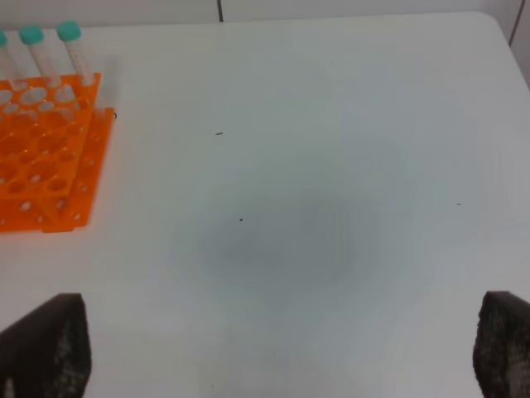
Input: Where does the orange test tube rack @ (x=54, y=138) sit laterally compared with the fingertips (meters)? Use signs: + is right.
Output: -0.205
Input: Moving forward 0.2 m along where it's aimed, does the hand stay short of the orange test tube rack @ (x=54, y=138)? (Y/N)
Output: Y
